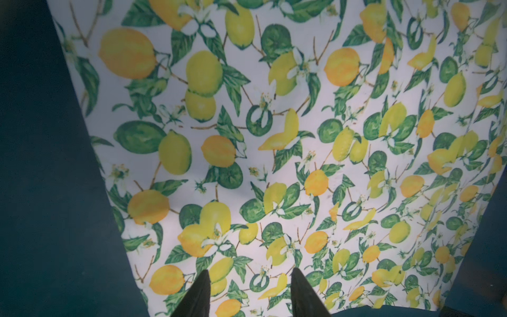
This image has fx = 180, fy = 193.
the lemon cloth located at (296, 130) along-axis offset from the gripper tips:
2.8 in
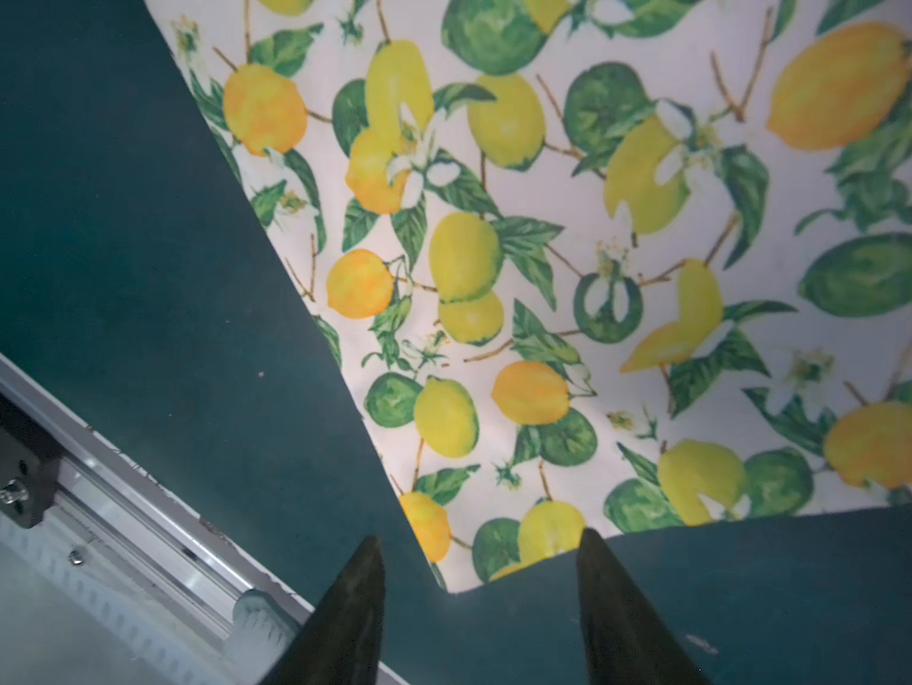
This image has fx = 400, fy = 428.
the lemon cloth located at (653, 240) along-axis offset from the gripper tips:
1.8 in
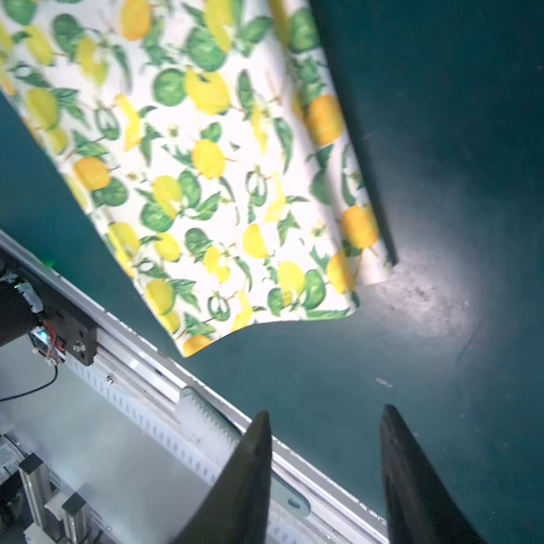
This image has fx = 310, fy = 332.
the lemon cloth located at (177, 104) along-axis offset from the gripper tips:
5.0 in
